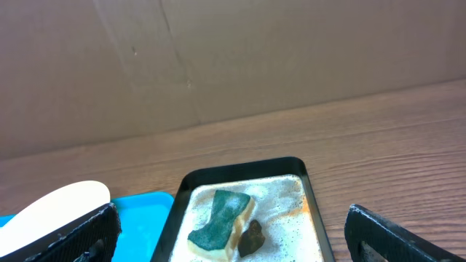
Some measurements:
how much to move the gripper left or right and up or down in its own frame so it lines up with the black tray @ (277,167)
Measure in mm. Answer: right 71 mm; down 133 mm
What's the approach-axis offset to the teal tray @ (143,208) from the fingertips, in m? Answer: about 0.226 m
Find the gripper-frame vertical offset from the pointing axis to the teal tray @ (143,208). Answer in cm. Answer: down 20.8 cm
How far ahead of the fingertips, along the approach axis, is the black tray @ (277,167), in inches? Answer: about 9.4 in
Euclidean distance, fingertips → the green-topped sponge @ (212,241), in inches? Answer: about 7.6 in
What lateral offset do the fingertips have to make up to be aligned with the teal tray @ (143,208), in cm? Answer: left 14.6 cm
